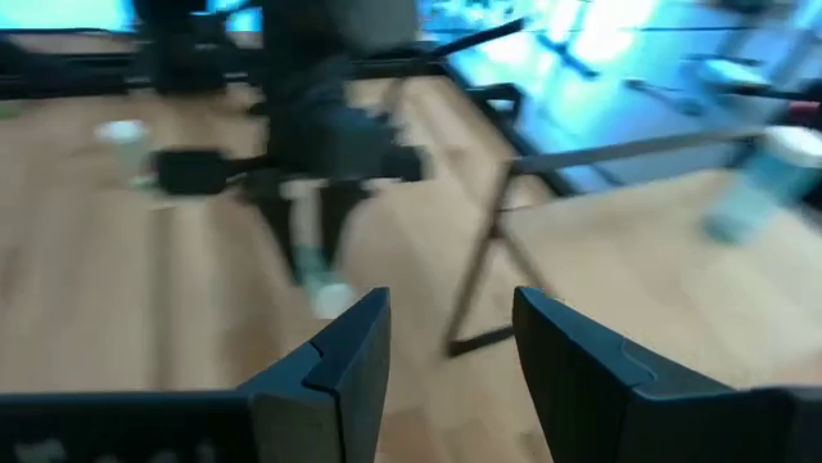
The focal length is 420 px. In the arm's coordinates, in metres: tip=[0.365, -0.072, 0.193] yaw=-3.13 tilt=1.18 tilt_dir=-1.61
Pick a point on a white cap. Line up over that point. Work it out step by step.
White cap: at (791, 142)
Going straight down, the gripper lands: below the image
Offset right in the image ≈ 0.167 m
Offset up in the image ≈ 0.105 m
Image right, in the arm's axes = (cos(yaw), sin(yaw)) = (cos(-3.13), sin(-3.13)) = (-1.000, -0.012)
Image up, in the arm's axes = (-sin(yaw), cos(yaw)) = (0.012, -1.000)
Move = offset right * image right + offset up * image up = 0.167 * (-1.000, -0.012) + 0.105 * (0.012, -1.000) = (-0.166, -0.107) m
Goal = tip + move = (0.365, -0.072) + (-0.166, -0.107) = (0.199, -0.179) m
Distance to move = sqrt((-0.166)^2 + (-0.107)^2) = 0.197 m
Lined up before moving (within 0.02 m)? 0.197 >= 0.02, so no
